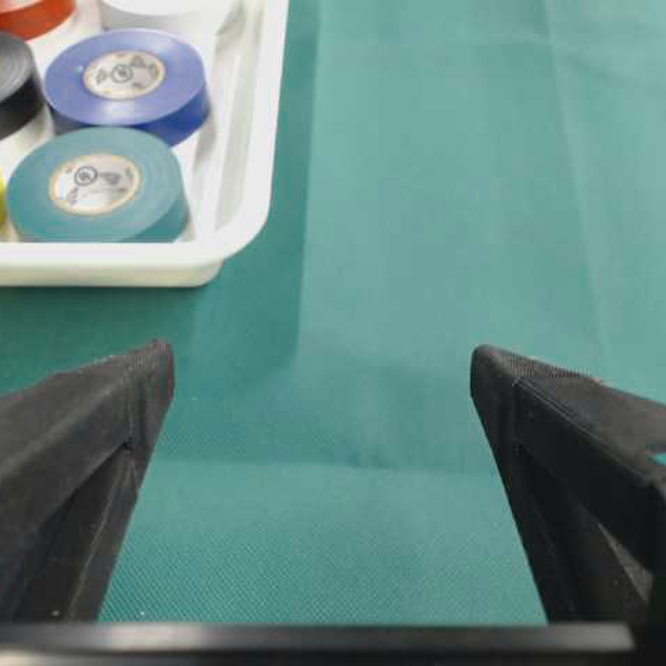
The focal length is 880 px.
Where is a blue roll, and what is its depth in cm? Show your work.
Pixel: (138, 79)
Edge pixels: (45, 74), (207, 92)
Span in the image = √((207 - 45)² + (92 - 74)²) = 163 px
Actual span ≈ 7.6 cm
Depth = focal length × actual span / span in the image = 880 × 7.6 / 163 = 41.0 cm
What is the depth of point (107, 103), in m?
0.397
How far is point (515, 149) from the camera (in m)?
0.402
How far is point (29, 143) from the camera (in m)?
0.412
